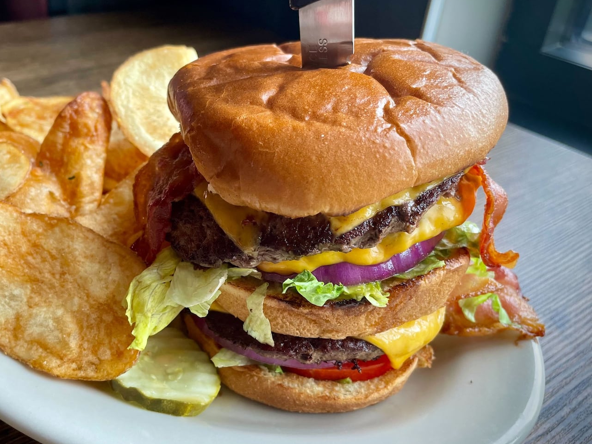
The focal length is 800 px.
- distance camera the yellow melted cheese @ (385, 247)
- Roughly 27.3 centimeters.
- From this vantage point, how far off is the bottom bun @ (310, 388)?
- Roughly 28.9 centimeters.
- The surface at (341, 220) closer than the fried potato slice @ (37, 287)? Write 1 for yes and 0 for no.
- 1
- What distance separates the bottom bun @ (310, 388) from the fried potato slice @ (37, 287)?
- Roughly 10.5 centimeters.
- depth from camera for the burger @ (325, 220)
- Roughly 25.6 centimeters.
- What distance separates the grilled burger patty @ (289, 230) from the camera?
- Roughly 25.9 centimeters.
